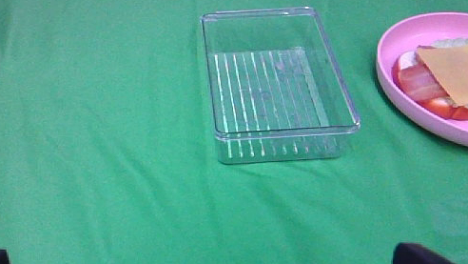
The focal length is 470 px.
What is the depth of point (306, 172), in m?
0.45
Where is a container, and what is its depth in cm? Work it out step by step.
Location: (282, 102)
Edges: (210, 92), (341, 76)
Size in the image = √((341 - 210)² + (92 - 76)²) = 132 px
Physical size ≈ 14.0 cm
Distance = focal length · physical size / size in the image = 470 · 14.0 / 132 = 49.8 cm
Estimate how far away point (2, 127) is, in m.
0.49
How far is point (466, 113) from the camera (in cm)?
48.2
